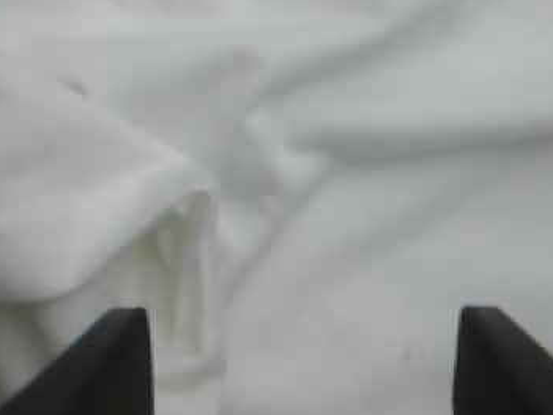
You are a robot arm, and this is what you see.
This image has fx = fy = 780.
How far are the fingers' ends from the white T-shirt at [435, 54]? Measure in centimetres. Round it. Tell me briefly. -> About 14 centimetres straight-line.
